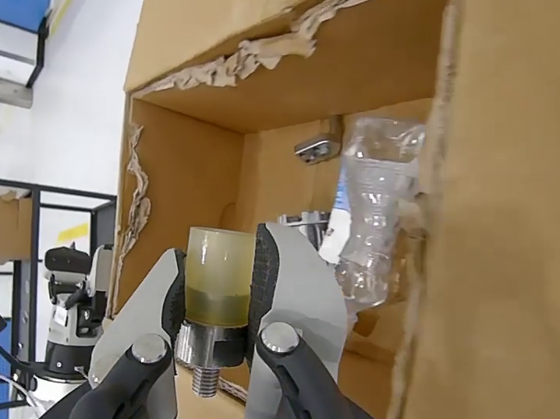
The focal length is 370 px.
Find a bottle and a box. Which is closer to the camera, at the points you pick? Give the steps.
Bottle: pixel (381, 153), depth: about 27.6 cm
Box: pixel (10, 218), depth: about 122.5 cm
Depths: 27.6 < 122.5
Answer: bottle
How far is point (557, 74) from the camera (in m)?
0.119
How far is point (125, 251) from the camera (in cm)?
37.6
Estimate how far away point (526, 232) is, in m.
0.126
